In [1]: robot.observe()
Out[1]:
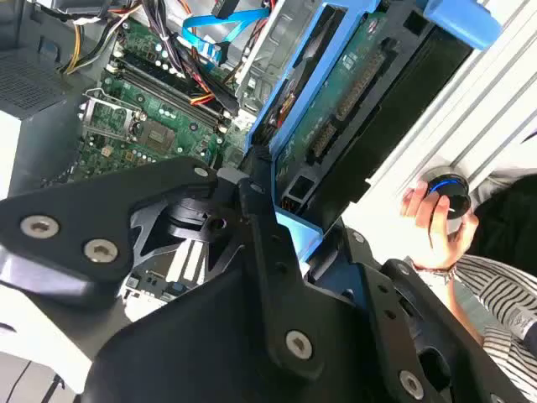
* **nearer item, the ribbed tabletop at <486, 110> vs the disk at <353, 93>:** disk
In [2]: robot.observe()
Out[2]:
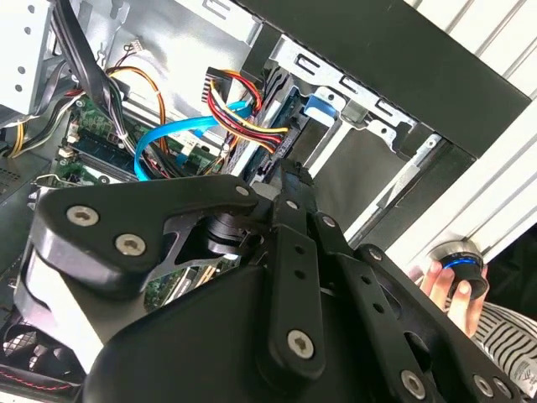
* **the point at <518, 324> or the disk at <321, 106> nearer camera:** disk at <321, 106>
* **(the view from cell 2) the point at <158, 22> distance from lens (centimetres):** 29.5
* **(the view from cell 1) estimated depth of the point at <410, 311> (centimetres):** 10.5
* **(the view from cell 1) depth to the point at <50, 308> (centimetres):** 6.1
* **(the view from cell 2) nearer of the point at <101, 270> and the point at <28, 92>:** point at <101, 270>
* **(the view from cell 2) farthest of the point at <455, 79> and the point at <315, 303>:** point at <455, 79>
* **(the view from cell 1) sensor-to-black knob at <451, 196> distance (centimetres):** 45.7
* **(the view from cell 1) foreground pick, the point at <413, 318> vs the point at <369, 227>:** point at <413, 318>
